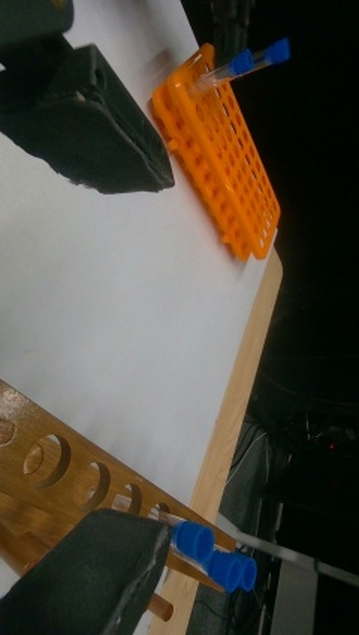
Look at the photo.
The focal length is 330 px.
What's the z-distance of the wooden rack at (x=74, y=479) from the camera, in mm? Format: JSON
{"estimate_mm": 154}

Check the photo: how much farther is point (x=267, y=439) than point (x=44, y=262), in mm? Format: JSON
{"estimate_mm": 1653}

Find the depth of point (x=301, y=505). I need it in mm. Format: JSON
{"estimate_mm": 1414}

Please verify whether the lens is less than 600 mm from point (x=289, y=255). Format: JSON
{"estimate": false}

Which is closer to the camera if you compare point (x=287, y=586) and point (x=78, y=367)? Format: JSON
{"estimate": "point (x=78, y=367)"}

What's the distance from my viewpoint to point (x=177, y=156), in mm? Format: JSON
{"estimate_mm": 388}

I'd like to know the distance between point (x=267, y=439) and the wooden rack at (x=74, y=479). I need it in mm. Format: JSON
{"estimate_mm": 1939}

